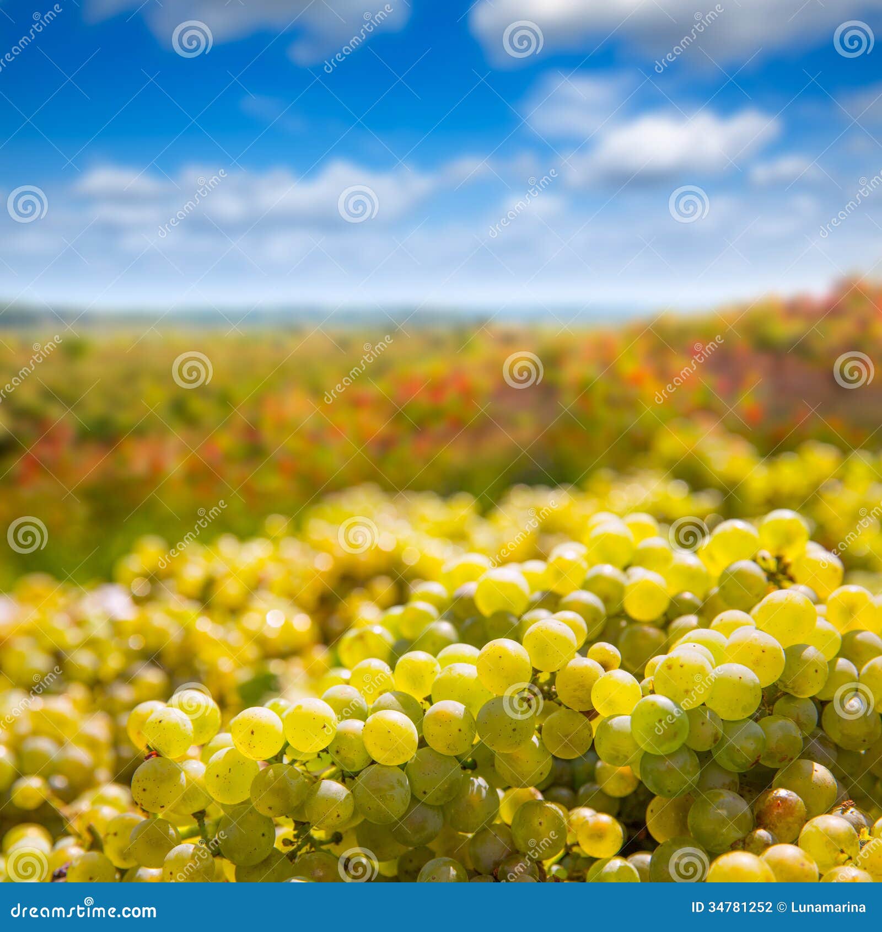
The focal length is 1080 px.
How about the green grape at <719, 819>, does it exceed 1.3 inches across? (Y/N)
N
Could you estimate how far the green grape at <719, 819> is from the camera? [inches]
9.2 inches
